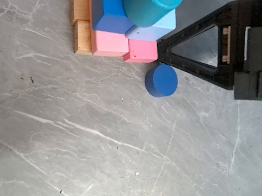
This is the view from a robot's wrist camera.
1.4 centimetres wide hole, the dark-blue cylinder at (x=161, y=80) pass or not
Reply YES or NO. NO
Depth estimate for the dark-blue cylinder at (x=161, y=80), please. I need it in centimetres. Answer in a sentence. The depth of the dark-blue cylinder at (x=161, y=80) is 21.6 centimetres.
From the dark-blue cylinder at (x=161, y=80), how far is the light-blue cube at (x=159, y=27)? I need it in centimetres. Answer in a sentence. The dark-blue cylinder at (x=161, y=80) and the light-blue cube at (x=159, y=27) are 6.5 centimetres apart.
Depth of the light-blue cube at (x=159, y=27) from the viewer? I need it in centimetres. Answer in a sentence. In camera coordinates, the light-blue cube at (x=159, y=27) has a depth of 16.2 centimetres.
